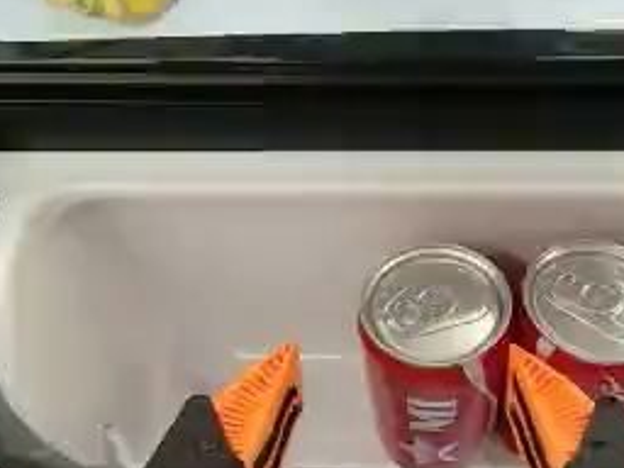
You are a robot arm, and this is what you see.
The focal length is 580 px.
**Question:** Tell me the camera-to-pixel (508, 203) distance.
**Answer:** 19.9 centimeters

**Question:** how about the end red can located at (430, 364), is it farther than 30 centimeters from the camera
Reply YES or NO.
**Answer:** NO

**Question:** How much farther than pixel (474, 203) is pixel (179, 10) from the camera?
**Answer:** 186.3 centimeters

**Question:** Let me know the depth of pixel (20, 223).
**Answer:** 21.8 centimeters

